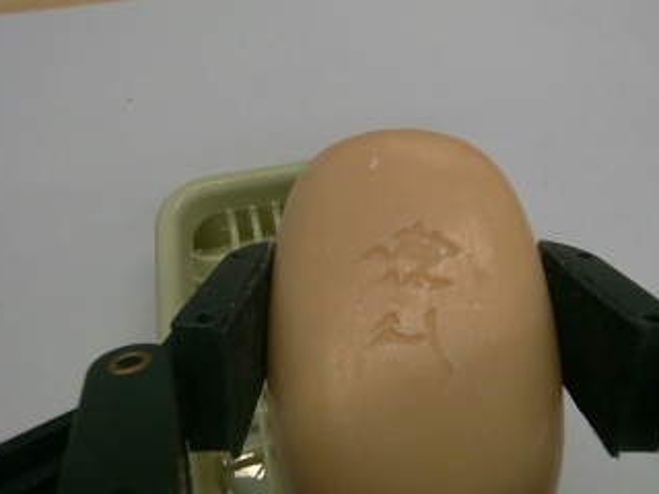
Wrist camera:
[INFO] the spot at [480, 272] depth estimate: 7.1 cm
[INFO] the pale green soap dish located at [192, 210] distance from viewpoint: 16.5 cm
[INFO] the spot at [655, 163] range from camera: 21.2 cm
